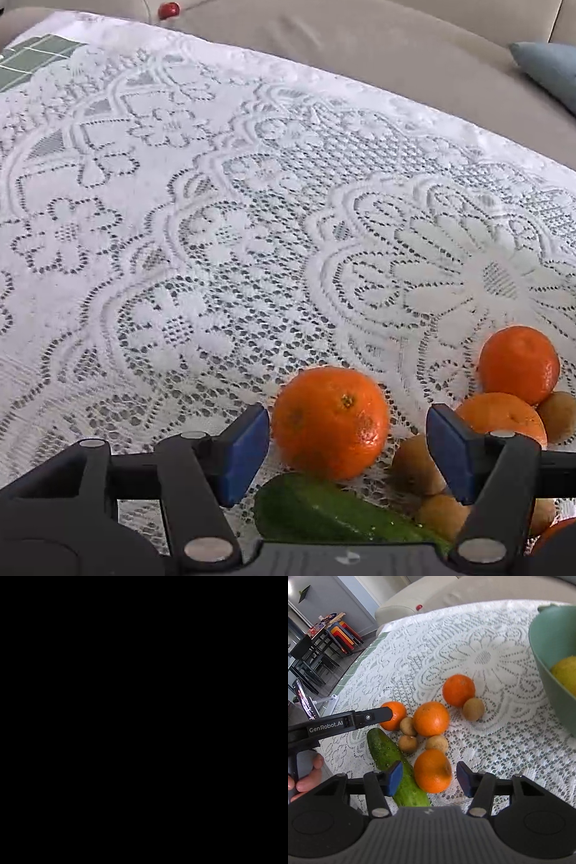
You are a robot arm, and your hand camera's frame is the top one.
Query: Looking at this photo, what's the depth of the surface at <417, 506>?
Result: approximately 180 millimetres
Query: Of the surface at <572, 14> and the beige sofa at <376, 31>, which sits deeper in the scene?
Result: the surface at <572, 14>
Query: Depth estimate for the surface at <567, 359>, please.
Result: approximately 259 millimetres
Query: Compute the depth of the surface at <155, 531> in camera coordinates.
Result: approximately 151 millimetres
